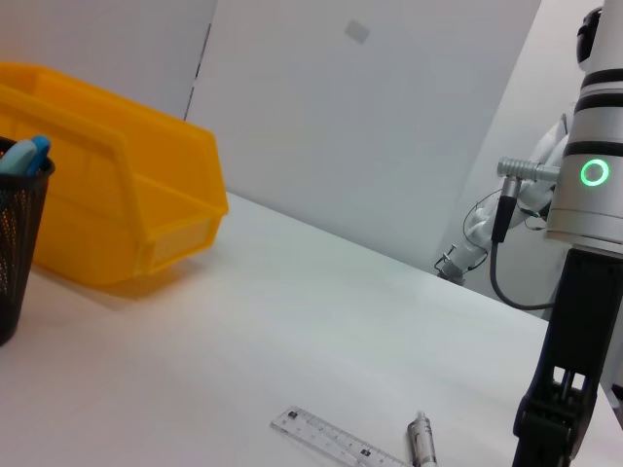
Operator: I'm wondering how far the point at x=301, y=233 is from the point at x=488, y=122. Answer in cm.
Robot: 28.1 centimetres
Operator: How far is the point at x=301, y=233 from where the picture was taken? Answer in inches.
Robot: 30.3 inches
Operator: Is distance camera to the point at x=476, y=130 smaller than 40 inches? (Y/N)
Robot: Y
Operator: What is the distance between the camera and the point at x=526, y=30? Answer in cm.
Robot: 73.8 centimetres
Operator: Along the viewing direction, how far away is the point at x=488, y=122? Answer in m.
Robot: 0.770 metres
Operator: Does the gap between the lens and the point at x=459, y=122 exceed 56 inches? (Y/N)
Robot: N
